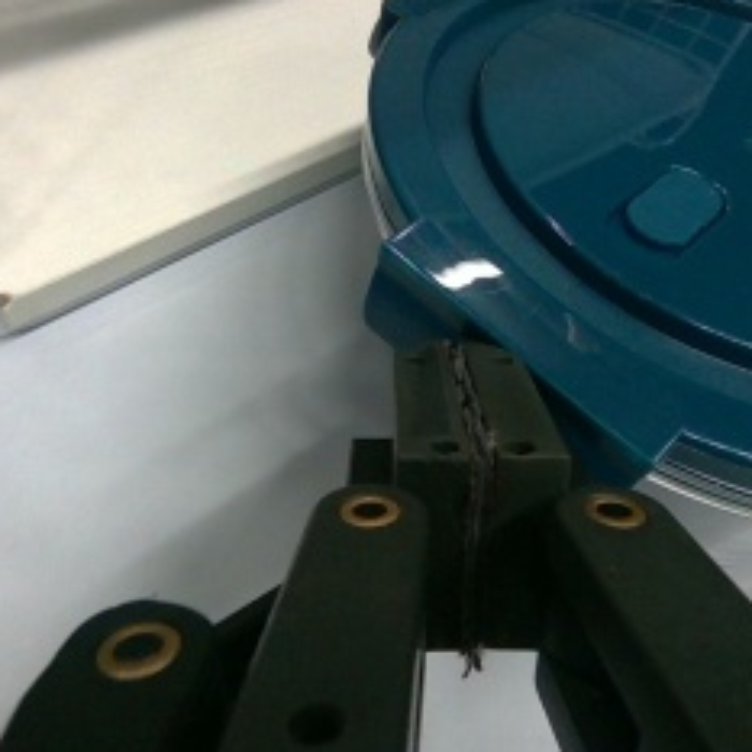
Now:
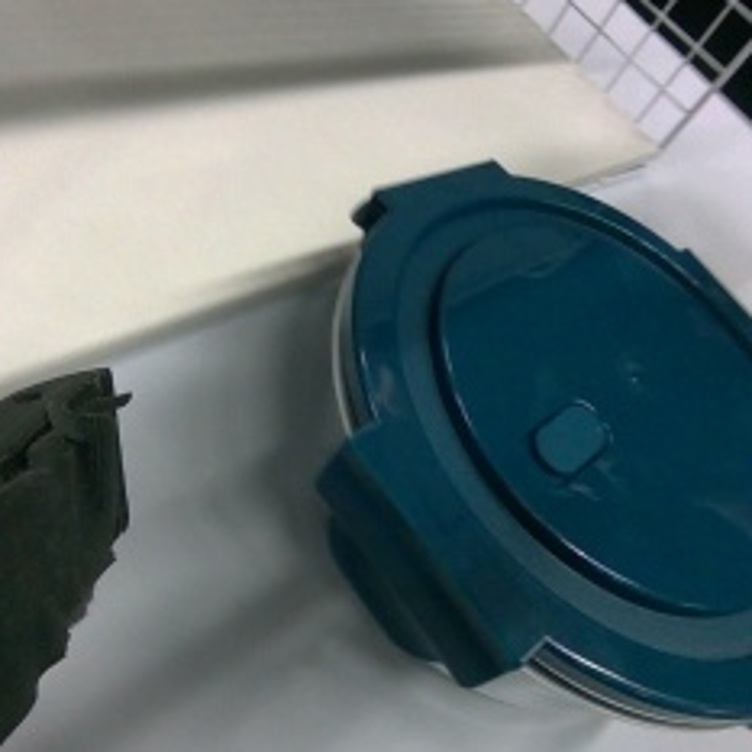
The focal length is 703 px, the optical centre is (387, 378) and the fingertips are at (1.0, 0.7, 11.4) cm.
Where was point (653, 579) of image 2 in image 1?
out of view
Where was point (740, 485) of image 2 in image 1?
out of view
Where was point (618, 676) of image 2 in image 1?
out of view
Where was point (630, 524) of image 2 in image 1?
out of view
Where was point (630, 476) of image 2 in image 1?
out of view
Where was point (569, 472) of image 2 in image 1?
[680, 243]
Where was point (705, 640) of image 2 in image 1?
out of view
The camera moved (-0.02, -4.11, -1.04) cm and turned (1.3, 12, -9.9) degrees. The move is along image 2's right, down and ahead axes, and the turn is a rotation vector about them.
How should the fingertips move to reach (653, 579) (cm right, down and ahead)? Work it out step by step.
Same point in image 1: out of view, so can't triangulate
Depth by eye ≈ 14.0 cm
Right of the camera = (x - centre x) × depth / focal length = (653 - 387) × 14.0 / 703 = 5.3 cm
Down from the camera = (y - centre y) × depth / focal length = (579 - 378) × 14.0 / 703 = 4.0 cm
From the fingertips = (right, down, depth) - fingertips = (5.3, 4.0, 14.0) - (1.0, 0.7, 11.4) = (4.3, 3.3, 2.6) cm
Between the fingers? no
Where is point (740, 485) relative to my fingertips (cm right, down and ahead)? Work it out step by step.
Same point in image 1: out of view, so can't triangulate
Depth by eye ≈ 17.1 cm
Right of the camera = (x - centre x) × depth / focal length = (740 - 387) × 17.1 / 703 = 8.6 cm
Down from the camera = (y - centre y) × depth / focal length = (485 - 378) × 17.1 / 703 = 2.6 cm
From the fingertips = (right, down, depth) - fingertips = (8.6, 2.6, 17.1) - (1.0, 0.7, 11.4) = (7.6, 1.9, 5.7) cm
Between the fingers? no
